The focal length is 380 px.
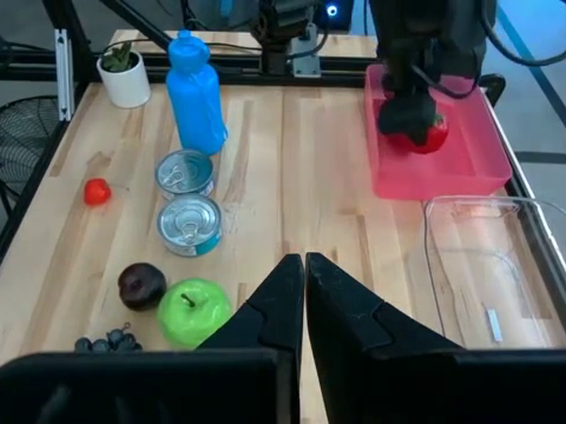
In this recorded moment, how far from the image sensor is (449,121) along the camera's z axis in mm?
690

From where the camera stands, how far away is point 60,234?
527 millimetres

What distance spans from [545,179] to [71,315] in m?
1.954

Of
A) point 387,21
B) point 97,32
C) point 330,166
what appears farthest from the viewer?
point 97,32

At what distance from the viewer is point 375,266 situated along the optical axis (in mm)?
516

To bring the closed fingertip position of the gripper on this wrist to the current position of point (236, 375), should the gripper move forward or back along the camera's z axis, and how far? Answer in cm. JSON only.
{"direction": "back", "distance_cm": 7.5}

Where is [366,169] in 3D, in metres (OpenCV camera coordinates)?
(0.133, -0.069, 0.620)

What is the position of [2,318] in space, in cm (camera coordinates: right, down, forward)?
(-34.2, 13.0, 45.6)

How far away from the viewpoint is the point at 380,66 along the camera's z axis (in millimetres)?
676

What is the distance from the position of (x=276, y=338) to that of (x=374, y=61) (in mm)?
791

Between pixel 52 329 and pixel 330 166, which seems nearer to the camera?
pixel 52 329

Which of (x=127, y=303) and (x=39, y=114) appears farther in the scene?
(x=39, y=114)

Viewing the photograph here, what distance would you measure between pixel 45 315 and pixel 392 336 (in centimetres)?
51.5

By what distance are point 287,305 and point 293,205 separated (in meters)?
0.498

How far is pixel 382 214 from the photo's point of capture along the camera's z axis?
1.860 feet

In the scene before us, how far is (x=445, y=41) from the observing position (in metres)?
0.379

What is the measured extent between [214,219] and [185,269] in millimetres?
75

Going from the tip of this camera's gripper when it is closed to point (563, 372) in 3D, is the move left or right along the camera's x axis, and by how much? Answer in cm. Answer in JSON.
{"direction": "right", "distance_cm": 1.8}

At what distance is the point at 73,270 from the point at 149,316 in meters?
0.127

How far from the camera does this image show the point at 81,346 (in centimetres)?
40.4

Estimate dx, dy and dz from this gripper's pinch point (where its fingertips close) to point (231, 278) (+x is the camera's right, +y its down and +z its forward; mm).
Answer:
(-75, 69, 389)

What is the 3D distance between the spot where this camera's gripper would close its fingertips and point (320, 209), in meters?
0.462

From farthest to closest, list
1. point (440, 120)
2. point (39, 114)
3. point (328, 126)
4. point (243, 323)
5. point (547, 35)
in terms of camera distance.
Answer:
point (547, 35) > point (39, 114) > point (328, 126) > point (440, 120) > point (243, 323)

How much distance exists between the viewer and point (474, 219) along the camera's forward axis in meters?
0.566

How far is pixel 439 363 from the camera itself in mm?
41

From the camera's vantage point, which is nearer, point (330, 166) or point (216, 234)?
point (216, 234)

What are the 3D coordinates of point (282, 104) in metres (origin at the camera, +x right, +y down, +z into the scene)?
(-0.001, -0.199, 0.707)
